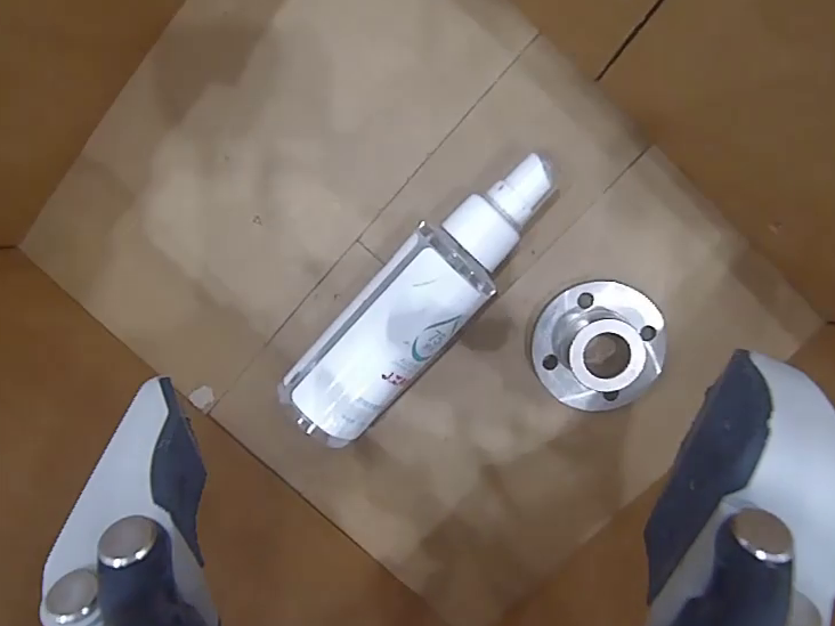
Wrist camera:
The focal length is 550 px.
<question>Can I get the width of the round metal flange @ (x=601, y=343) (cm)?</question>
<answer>5.7 cm</answer>
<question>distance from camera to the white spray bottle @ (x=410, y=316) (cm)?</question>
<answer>20.6 cm</answer>
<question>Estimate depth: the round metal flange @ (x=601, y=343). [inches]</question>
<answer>8.9 in</answer>
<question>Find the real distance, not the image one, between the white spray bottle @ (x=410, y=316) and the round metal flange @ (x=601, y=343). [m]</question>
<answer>0.082 m</answer>
